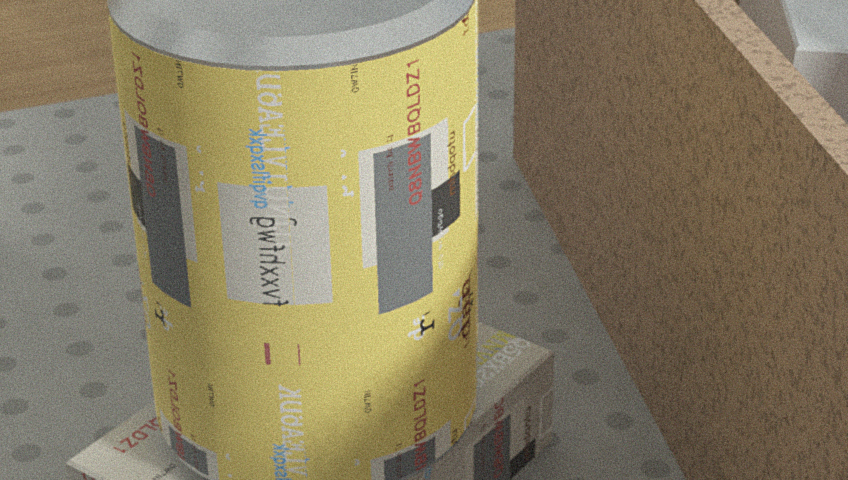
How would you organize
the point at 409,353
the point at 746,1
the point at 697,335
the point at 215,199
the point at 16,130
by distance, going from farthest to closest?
the point at 16,130 → the point at 746,1 → the point at 697,335 → the point at 409,353 → the point at 215,199

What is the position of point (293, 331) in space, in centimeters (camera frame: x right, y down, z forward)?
(-2.6, 1.8, 34.4)

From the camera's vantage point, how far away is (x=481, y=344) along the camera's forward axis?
0.423m

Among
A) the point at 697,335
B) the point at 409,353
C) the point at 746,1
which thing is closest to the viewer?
the point at 409,353

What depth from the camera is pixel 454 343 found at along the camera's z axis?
367 millimetres

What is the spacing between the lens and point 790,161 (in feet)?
1.091

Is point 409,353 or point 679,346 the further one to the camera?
point 679,346

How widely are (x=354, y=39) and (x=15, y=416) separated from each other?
182mm

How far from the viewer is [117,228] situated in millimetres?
531

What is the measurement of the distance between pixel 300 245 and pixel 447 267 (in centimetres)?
3.6

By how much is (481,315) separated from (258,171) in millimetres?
171

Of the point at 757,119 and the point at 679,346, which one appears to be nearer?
the point at 757,119

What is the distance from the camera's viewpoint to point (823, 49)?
412 mm

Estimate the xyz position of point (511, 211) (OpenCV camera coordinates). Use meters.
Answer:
(0.027, -0.009, 0.536)

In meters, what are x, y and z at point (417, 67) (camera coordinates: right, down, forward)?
(-0.001, -0.033, 0.325)

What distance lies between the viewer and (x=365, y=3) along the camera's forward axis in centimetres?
32.8

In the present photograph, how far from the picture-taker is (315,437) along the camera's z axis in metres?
0.358

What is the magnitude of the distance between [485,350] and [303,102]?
121 mm

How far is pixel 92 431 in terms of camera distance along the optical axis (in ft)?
1.453

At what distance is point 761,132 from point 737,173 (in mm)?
18

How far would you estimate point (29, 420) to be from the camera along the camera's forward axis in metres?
0.447

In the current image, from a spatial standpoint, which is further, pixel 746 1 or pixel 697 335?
pixel 746 1

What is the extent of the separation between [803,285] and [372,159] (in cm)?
8.7
